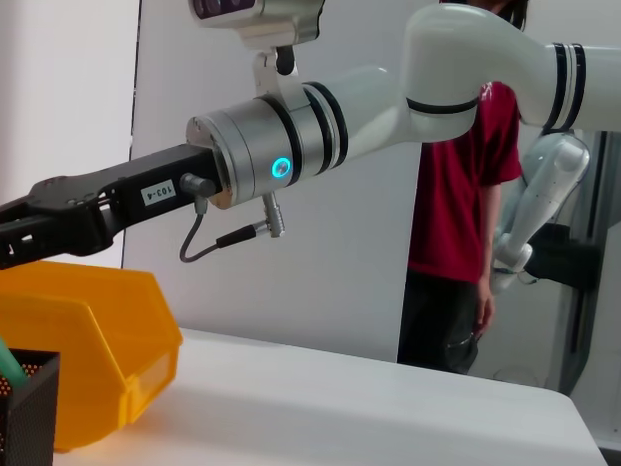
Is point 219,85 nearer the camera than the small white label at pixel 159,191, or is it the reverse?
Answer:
small white label at pixel 159,191
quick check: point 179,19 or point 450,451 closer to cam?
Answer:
point 450,451
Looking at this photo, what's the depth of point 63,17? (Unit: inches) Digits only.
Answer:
27.2
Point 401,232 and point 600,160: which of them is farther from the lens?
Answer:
point 600,160
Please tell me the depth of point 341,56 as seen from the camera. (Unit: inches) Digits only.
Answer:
32.2
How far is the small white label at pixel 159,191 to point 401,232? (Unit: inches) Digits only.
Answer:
19.6
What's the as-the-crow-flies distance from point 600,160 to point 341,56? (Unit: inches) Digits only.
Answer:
57.1
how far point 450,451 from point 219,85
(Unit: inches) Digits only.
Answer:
22.0
